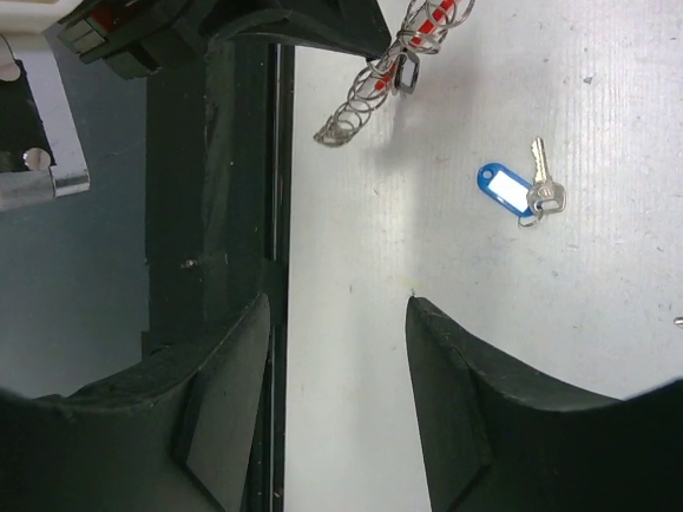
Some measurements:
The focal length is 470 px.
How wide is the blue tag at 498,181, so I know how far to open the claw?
Roughly 0.9 inches

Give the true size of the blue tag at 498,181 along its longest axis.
Roughly 1.6 inches

